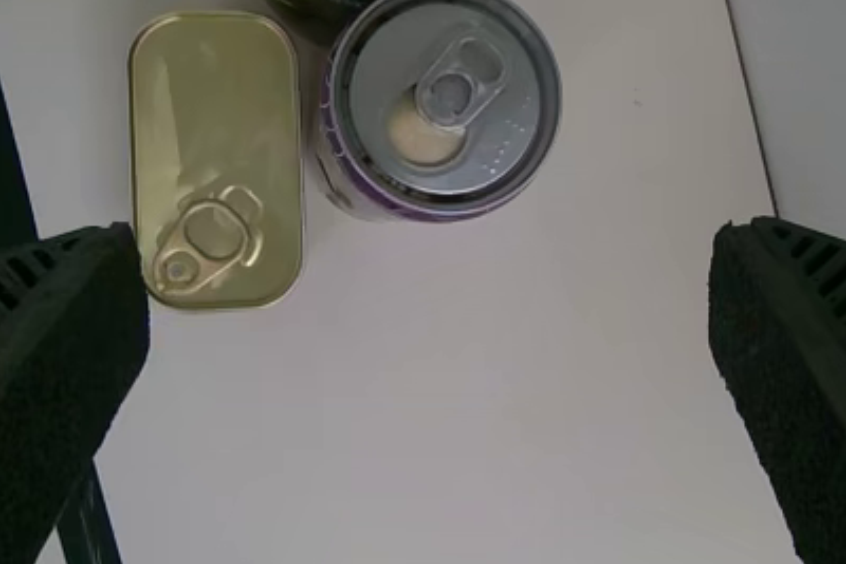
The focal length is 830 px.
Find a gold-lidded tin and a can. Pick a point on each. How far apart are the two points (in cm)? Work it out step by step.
Gold-lidded tin: at (216, 129), depth ~ 28.0 cm
Can: at (440, 85), depth ~ 19.3 cm
Offset across the image ~ 8.1 cm
Depth offset = 28.0 - 19.3 = 8.7 cm
Total distance = sqrt(offset across the image**2 + depth offset**2) = sqrt(8.1**2 + 8.7**2) = 11.9 cm
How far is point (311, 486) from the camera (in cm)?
32.8
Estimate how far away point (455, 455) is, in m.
0.341
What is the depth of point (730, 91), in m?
0.377
